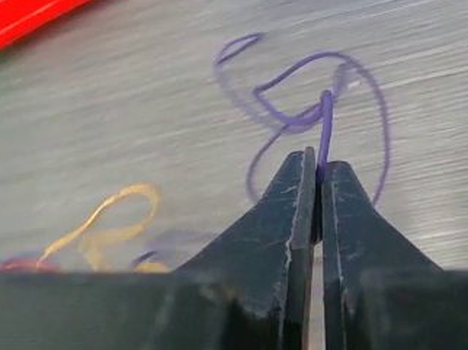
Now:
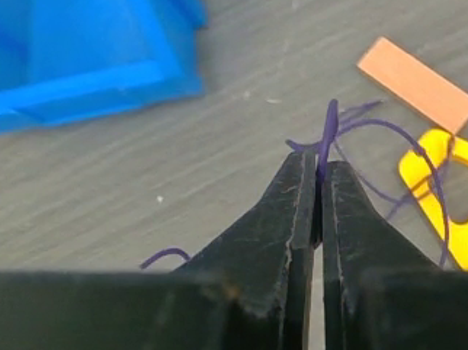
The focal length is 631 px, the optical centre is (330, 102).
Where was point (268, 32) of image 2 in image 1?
out of view
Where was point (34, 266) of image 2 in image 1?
[209, 122]
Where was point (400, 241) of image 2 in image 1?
on the gripper
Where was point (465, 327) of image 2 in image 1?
on the gripper
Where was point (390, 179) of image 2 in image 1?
out of view
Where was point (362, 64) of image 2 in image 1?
out of view
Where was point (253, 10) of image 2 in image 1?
out of view
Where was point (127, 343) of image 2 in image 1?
on the gripper
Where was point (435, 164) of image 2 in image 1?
out of view
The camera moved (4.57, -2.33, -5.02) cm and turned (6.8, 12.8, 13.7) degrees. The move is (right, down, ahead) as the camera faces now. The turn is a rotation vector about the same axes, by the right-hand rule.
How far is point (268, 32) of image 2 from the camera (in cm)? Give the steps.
In image 1: out of view, so can't triangulate
Depth by eye ≈ 42.8 cm
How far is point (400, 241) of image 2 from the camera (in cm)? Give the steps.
In image 1: it moves with the camera, so can't triangulate
Depth by eye ≈ 9.5 cm
